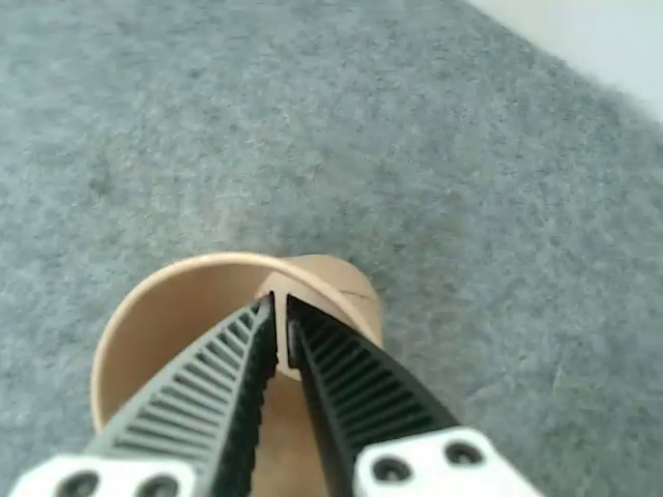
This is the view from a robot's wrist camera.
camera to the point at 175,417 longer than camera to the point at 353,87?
no

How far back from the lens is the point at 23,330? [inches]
7

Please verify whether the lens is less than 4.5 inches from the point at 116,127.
no

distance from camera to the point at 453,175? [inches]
9

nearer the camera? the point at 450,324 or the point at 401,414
point at 401,414

